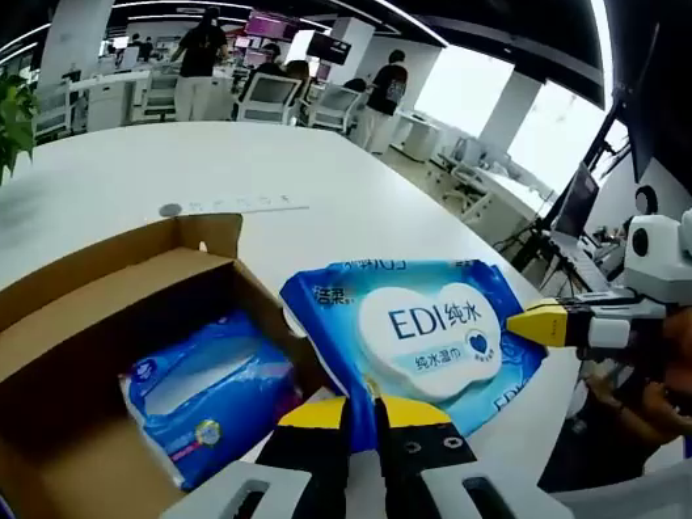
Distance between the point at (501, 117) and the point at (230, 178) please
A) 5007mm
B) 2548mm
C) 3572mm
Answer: A
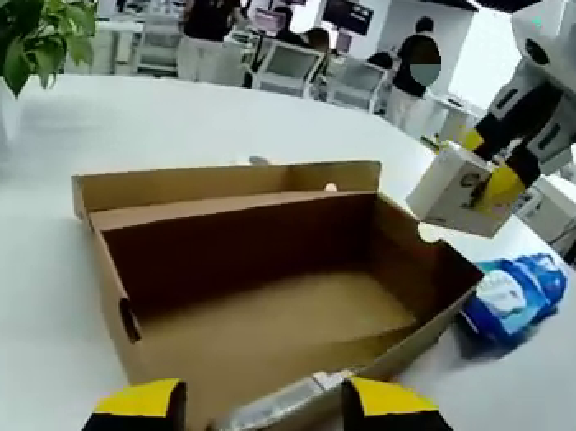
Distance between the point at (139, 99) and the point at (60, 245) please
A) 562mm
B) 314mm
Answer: A
